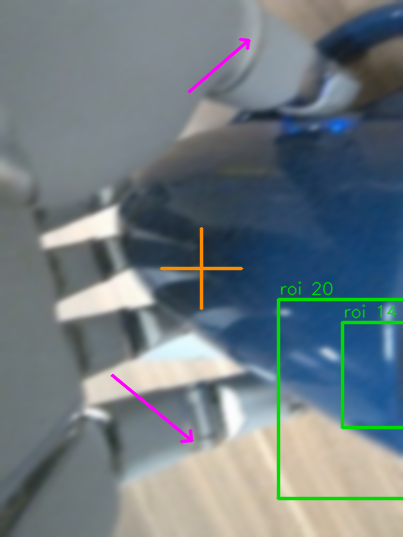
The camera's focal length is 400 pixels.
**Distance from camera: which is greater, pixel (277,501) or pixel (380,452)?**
Pixel (277,501).

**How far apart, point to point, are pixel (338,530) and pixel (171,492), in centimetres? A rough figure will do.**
14 cm.

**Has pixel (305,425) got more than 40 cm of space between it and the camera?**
No.

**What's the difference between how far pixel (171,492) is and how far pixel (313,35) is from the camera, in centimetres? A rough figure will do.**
23 cm.

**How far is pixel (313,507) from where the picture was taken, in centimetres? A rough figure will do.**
27 cm.

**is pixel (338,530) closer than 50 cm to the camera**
Yes.

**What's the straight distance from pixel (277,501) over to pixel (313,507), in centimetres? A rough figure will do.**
3 cm.

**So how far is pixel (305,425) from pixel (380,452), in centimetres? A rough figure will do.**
3 cm.

